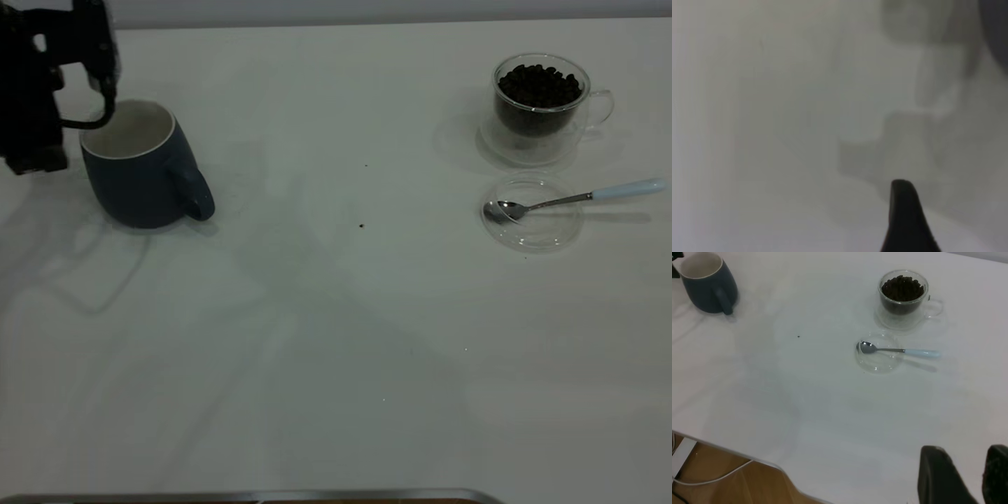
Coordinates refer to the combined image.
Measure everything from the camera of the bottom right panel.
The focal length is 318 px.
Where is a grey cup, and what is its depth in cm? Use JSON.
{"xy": [708, 282], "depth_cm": 57.1}
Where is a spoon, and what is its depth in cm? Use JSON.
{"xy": [898, 350], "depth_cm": 57.4}
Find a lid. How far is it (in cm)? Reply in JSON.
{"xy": [879, 355], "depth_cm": 57.0}
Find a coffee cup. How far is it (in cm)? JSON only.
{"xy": [902, 298], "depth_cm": 56.3}
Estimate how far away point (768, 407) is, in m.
0.524
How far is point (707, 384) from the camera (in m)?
0.552
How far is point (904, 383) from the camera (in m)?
0.538
